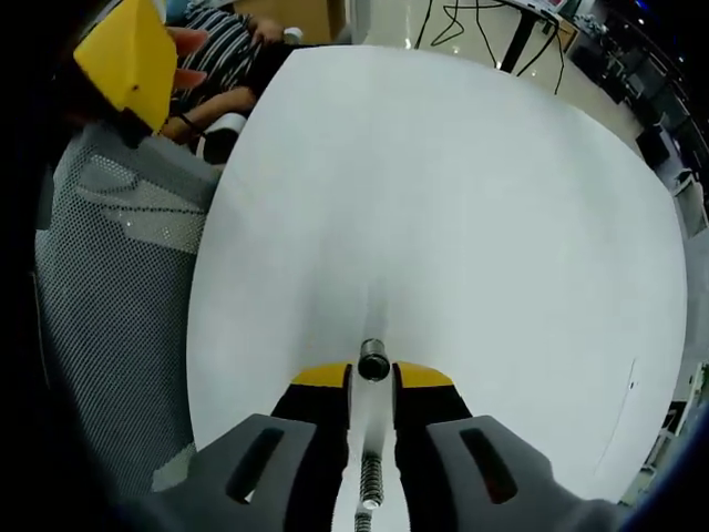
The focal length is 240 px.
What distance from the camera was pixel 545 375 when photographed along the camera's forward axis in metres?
0.147

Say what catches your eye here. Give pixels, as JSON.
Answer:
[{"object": "spring", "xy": [370, 480]}]

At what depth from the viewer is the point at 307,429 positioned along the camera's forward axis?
53mm

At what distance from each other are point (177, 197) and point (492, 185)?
0.976ft

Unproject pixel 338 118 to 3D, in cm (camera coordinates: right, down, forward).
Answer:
(-2.5, -14.8, 20.7)

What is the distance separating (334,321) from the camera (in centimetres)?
16.6

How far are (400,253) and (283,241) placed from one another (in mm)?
93

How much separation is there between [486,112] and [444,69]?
9.7cm

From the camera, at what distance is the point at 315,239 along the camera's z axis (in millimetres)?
180

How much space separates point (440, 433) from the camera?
4.9cm

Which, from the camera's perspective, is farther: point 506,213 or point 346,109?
point 346,109

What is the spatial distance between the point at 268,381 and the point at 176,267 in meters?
0.141

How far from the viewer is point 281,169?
0.196 metres

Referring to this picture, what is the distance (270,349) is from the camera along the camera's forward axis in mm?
162

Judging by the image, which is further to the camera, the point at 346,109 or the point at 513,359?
the point at 346,109

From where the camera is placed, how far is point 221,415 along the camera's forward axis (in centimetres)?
14.8

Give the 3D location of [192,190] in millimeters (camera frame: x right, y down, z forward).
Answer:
(-168, -72, 179)

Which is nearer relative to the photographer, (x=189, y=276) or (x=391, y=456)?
(x=391, y=456)
